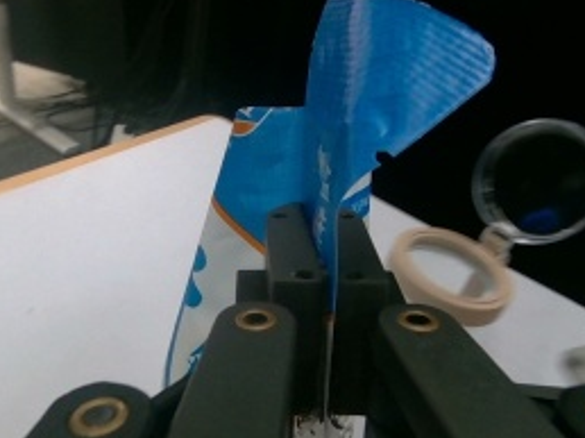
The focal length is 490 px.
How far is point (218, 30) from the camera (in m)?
1.513
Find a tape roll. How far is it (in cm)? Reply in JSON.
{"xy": [475, 309], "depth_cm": 29.0}
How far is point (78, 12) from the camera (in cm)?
173.8
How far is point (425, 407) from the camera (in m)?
0.060
